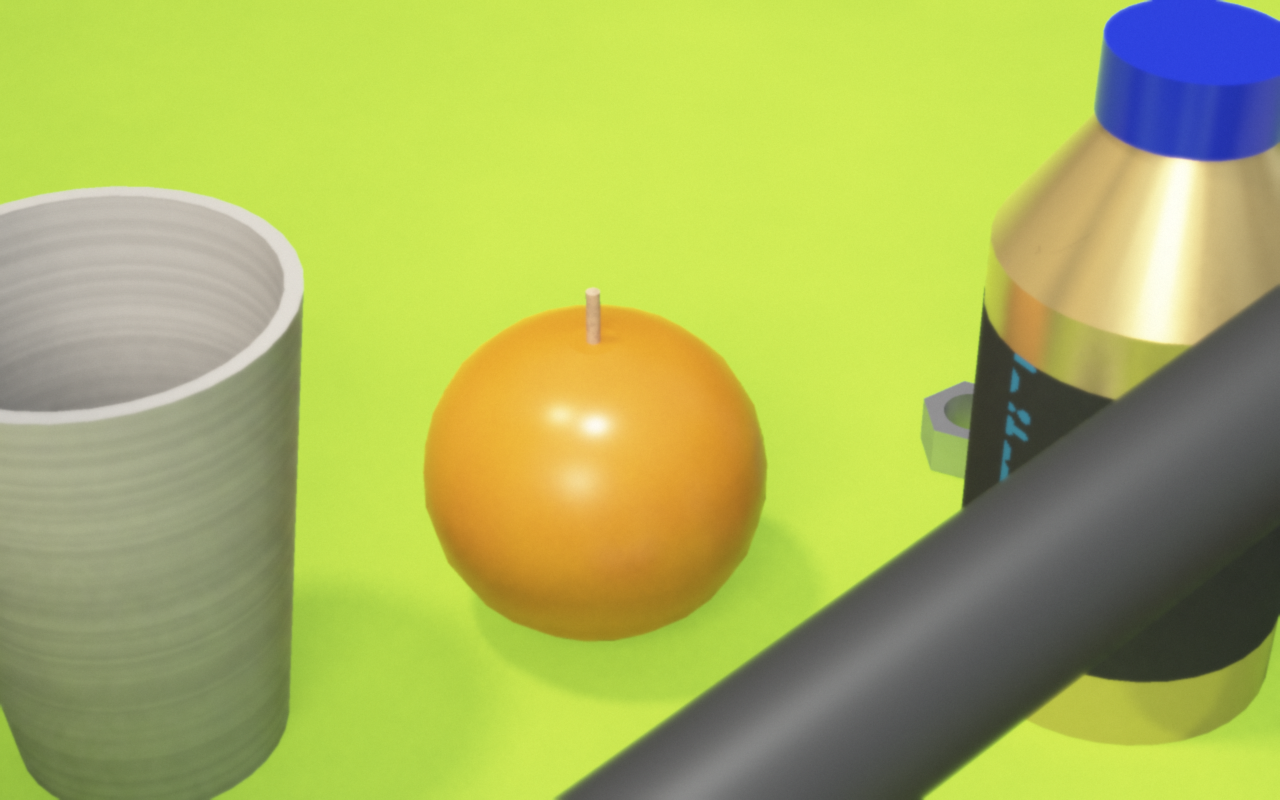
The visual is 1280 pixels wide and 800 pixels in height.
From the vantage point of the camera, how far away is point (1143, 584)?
237mm

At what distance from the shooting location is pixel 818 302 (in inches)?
20.17

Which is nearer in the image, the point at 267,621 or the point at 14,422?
the point at 14,422

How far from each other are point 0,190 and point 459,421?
209 millimetres

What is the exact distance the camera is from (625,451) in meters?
0.383

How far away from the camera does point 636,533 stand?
384mm

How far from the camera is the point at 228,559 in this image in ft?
1.162

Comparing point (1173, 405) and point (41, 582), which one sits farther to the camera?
point (41, 582)

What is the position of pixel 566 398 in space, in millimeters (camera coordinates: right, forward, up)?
(-13, 386, 0)

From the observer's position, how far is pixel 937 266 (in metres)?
0.525

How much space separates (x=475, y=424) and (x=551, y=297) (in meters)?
0.126

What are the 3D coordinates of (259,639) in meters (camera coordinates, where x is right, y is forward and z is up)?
(-0.063, 0.373, -0.039)

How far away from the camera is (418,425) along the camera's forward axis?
47.4cm

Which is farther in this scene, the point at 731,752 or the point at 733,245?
the point at 733,245

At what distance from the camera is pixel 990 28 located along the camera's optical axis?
626 mm

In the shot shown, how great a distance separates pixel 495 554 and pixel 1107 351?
110 mm
